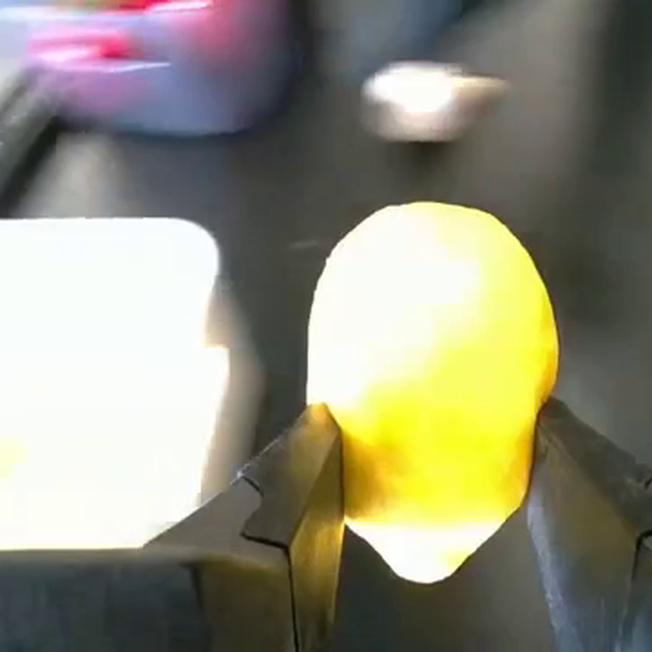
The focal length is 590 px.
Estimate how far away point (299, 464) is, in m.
0.076
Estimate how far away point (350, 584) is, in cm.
21.2
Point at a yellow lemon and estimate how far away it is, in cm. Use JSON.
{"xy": [433, 352], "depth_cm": 8.8}
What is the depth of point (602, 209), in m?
0.280
